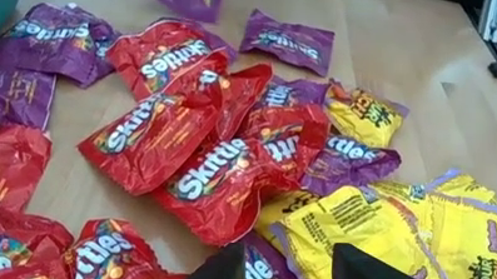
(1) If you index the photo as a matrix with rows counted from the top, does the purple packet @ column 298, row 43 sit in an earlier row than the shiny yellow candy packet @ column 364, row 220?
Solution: Yes
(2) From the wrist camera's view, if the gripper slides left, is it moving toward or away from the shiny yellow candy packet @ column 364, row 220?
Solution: Away from
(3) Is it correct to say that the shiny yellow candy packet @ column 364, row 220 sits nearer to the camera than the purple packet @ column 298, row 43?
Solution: Yes
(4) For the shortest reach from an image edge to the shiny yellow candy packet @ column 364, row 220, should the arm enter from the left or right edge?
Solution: Right
